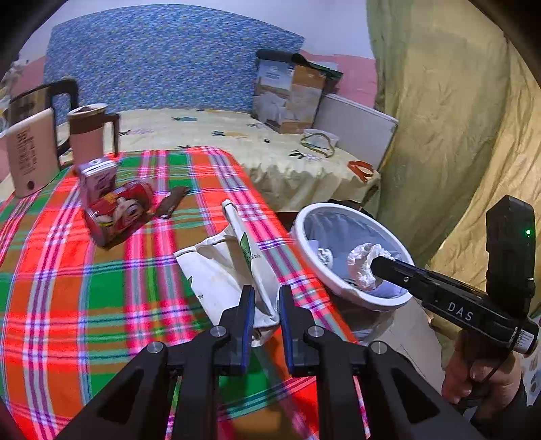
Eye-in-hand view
As the crow flies, the surface at x=252, y=375 to the surface at x=367, y=144 is 130.1 centimetres.
In this image, the depth of the surface at x=367, y=144 is roughly 107.2 centimetres.
The range from the camera to the surface at x=165, y=240 is 22.7 centimetres.
When the surface at x=369, y=119 and the surface at x=171, y=322 are compared by camera distance, the farther is the surface at x=369, y=119.
Seen from the camera, the surface at x=139, y=250 lies at a depth of 20.5 centimetres.
The camera depth at the surface at x=252, y=375 is 14.4 centimetres.
